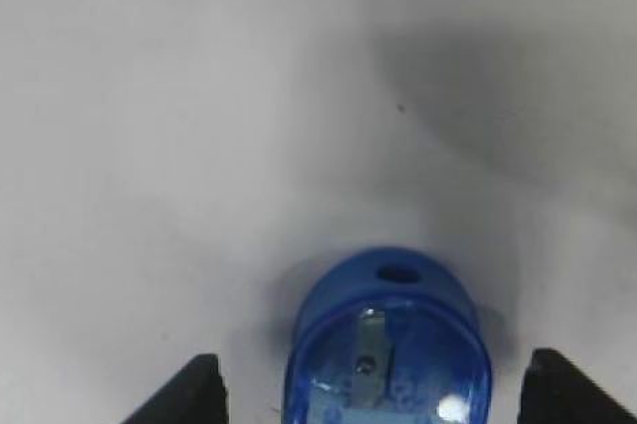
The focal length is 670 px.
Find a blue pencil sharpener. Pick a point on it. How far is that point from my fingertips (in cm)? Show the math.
Where the fingertips would meet: pixel (370, 370), depth ≈ 12.1 cm
Blue pencil sharpener: pixel (388, 393), depth ≈ 11.8 cm
Forward = object depth - fingertip depth = 11.8 - 12.1 = -0.3 cm
Right of the fingertips ≈ 0.3 cm
Down from the fingertips ≈ 0.3 cm
Total distance = √(forward² + right² + down²) = √((-0.3)² + 0.3² + 0.3²) = 0.5 cm
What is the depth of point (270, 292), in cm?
12.7
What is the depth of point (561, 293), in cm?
12.8
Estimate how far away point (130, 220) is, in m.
0.12
